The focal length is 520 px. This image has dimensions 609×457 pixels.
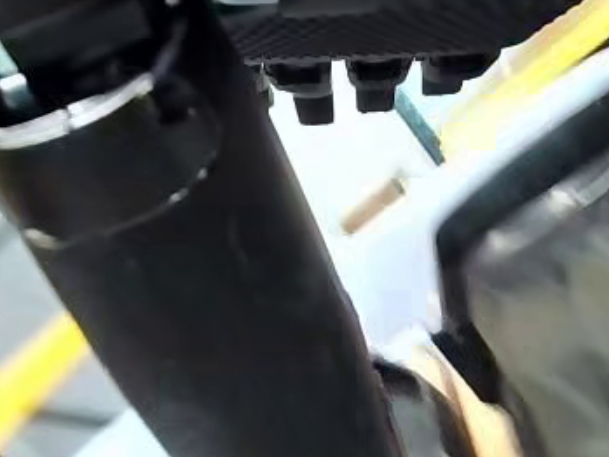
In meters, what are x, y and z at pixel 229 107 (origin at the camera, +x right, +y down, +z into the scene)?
(-0.008, -0.013, 0.058)

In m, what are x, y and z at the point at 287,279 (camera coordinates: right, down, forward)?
(-0.002, 0.006, 0.065)

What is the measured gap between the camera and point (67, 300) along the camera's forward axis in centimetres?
6.2

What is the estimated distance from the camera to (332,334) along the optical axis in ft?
0.234

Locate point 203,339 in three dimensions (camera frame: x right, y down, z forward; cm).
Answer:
(-1.2, 1.3, 6.4)

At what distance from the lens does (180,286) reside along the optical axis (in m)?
0.061

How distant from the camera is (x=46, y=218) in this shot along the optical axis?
0.056 metres

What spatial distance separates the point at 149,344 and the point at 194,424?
15 mm

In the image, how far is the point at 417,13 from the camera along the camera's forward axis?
63 mm

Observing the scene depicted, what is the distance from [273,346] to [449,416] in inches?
6.73

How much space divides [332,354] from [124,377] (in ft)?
0.089

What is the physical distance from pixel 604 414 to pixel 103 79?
21.7cm

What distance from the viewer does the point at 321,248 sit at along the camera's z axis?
7.1 cm

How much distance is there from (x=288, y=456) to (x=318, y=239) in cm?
3.3

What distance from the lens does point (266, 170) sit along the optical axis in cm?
6.2

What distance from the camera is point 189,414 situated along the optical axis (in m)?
0.070

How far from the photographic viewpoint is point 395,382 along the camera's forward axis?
8.16 inches

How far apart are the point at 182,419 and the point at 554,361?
0.691 feet
